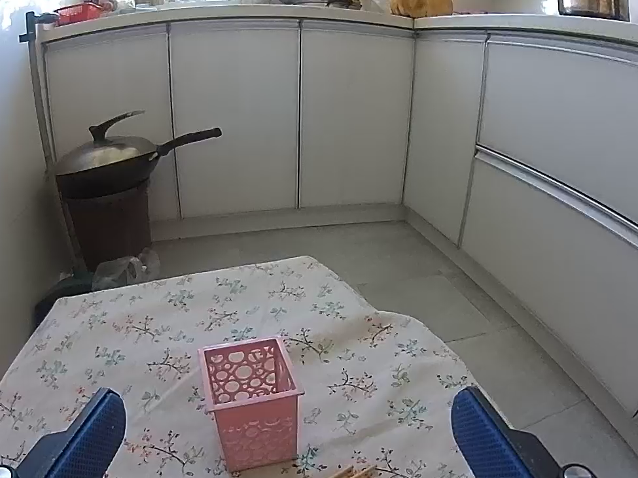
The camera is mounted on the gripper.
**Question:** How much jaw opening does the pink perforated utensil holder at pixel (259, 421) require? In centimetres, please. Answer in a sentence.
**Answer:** The pink perforated utensil holder at pixel (259, 421) measures 7.3 centimetres across.

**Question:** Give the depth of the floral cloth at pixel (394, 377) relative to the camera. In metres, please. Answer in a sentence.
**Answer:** The floral cloth at pixel (394, 377) is at a depth of 0.451 metres.

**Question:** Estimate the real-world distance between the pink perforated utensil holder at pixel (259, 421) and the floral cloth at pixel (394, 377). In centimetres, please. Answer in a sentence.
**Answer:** Measured point to point, the pink perforated utensil holder at pixel (259, 421) and the floral cloth at pixel (394, 377) are 19.8 centimetres apart.

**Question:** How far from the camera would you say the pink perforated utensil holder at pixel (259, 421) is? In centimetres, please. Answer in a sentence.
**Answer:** The camera is separated from the pink perforated utensil holder at pixel (259, 421) by 31.8 centimetres.

